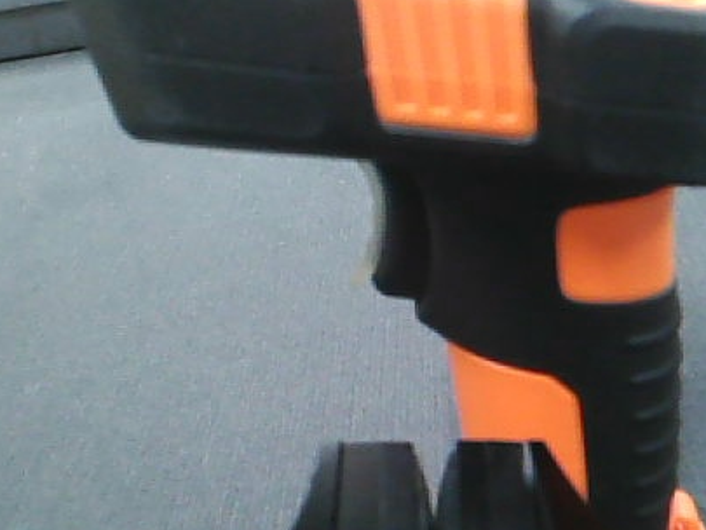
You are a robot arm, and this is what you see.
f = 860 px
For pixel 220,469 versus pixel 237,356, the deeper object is pixel 237,356.
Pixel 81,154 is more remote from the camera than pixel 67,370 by 20.2 cm.
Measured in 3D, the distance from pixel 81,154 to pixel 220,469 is 32.8 cm.
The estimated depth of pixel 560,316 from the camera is 14.5 cm.
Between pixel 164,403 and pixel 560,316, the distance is 21.1 cm.
